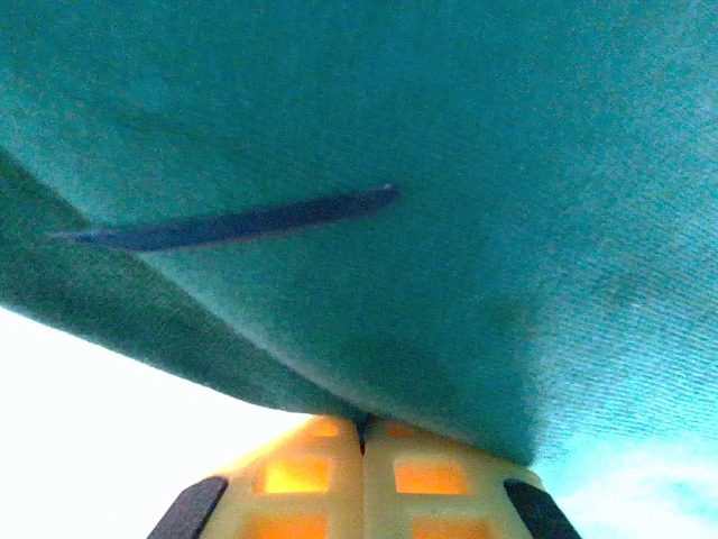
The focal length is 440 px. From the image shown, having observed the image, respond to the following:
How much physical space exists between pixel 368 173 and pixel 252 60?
0.62 inches

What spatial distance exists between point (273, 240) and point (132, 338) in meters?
0.027

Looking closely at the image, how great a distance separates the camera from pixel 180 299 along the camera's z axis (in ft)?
0.197

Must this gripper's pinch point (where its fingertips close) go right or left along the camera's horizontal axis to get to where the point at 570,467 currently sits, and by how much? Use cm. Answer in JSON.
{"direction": "right", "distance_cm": 3.6}

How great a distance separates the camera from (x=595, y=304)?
2.28 inches

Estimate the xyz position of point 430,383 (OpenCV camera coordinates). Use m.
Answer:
(0.011, 0.017, 0.064)

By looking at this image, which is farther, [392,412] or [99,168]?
[392,412]

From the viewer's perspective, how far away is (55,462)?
102 mm

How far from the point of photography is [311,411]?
3.04 inches

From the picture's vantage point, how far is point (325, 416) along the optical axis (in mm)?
80

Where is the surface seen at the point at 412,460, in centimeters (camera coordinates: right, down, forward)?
(0.8, 3.0, 6.9)

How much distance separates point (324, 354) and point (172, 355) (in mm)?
23

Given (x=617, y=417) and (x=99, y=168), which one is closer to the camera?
(x=99, y=168)

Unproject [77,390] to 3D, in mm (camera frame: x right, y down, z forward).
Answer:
(-54, 23, 83)

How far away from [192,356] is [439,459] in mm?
42

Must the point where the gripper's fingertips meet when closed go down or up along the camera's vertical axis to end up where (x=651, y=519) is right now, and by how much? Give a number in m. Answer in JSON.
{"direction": "down", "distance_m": 0.021}

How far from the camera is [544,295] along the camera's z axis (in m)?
0.057

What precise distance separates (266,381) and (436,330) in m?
0.031

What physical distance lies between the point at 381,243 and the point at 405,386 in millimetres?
25

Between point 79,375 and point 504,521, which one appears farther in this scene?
point 79,375

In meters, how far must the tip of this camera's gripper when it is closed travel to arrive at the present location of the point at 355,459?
0.026

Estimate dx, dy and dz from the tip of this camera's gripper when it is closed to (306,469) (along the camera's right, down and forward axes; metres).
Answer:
(-0.009, -0.003, -0.025)

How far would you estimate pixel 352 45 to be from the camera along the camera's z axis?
0.137ft

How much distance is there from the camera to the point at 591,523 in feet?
0.312

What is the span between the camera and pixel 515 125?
0.047 m
